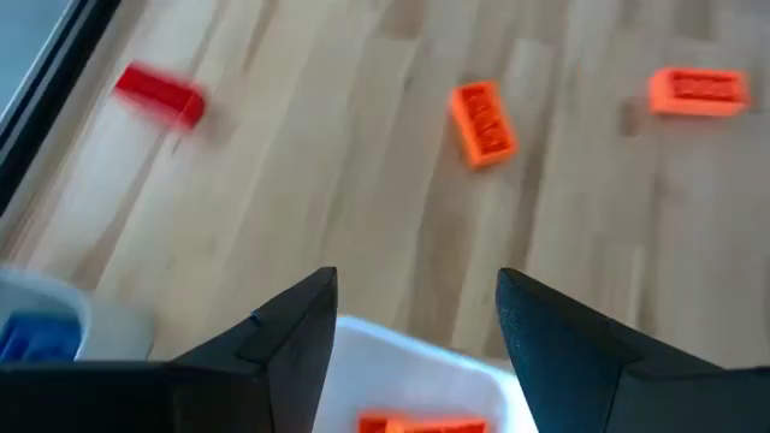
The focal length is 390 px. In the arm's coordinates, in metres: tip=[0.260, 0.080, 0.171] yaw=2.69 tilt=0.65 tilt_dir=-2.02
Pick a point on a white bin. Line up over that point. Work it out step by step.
White bin: at (391, 373)
Where the gripper would land: (402, 320)
Gap right in the picture ≈ -0.009 m
Gap up in the picture ≈ -0.037 m
Picture right, in the arm's axes = (cos(yaw), sin(yaw)) = (cos(2.69), sin(2.69)) = (-0.900, 0.436)
Picture up, in the arm's axes = (-sin(yaw), cos(yaw)) = (-0.436, -0.900)
Move = gap right * picture right + gap up * picture up = -0.009 * (-0.900, 0.436) + (-0.037) * (-0.436, -0.900) = (0.024, 0.029) m
Goal = tip + move = (0.260, 0.080) + (0.024, 0.029) = (0.284, 0.109) m
Length of the move = sqrt(0.024^2 + 0.029^2) = 0.038 m
Lined up before the move (within 0.02 m)? 0.038 >= 0.02, so no
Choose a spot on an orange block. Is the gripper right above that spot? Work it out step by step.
Orange block: at (696, 92)
Where the gripper would land: (402, 320)
Gap right in the picture ≈ 0.245 m
Gap up in the picture ≈ 0.183 m
Picture right, in the arm's axes = (cos(yaw), sin(yaw)) = (cos(2.69), sin(2.69)) = (-0.900, 0.436)
Picture up, in the arm's axes = (-sin(yaw), cos(yaw)) = (-0.436, -0.900)
Move = gap right * picture right + gap up * picture up = 0.245 * (-0.900, 0.436) + 0.183 * (-0.436, -0.900) = (-0.300, -0.058) m
Goal = tip + move = (0.260, 0.080) + (-0.300, -0.058) = (-0.040, 0.022) m
Length of the move = sqrt((-0.300)^2 + (-0.058)^2) = 0.306 m
Lined up (within 0.02 m)? 0.306 >= 0.02, so no
